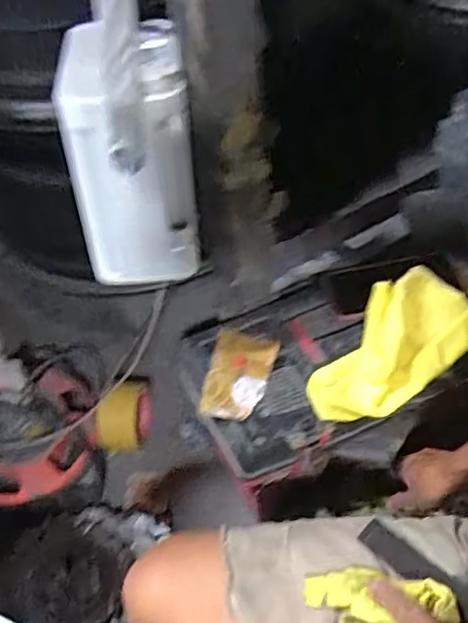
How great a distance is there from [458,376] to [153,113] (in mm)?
415

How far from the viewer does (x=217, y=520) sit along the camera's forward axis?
76.0 cm

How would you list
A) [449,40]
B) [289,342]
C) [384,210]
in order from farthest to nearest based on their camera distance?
[449,40], [384,210], [289,342]

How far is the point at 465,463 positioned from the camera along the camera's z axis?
1.827ft

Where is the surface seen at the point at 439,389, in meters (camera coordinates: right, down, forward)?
(0.236, 0.092, 0.686)

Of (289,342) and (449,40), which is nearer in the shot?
(289,342)

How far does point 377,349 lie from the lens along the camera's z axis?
0.68m

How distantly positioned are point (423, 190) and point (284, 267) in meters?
0.21

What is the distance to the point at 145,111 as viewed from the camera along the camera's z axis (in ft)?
1.75

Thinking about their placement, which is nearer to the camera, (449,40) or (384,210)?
(384,210)

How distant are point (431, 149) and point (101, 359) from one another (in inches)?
21.28

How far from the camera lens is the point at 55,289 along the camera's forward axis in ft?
3.45

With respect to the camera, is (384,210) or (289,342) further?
(384,210)

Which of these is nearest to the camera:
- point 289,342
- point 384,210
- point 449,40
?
point 289,342

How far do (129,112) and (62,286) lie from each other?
1.856 feet

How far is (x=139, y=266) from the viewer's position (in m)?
0.60

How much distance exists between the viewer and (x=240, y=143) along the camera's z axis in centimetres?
63.7

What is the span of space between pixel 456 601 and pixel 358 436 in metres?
0.28

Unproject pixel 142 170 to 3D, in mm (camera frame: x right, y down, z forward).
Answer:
(-73, -105, 557)

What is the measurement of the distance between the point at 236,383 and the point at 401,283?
0.737 feet

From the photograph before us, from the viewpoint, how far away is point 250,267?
2.447 ft

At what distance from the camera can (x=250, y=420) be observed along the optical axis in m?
0.64

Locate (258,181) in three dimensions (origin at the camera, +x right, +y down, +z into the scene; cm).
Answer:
(2.8, -12.1, 68.2)
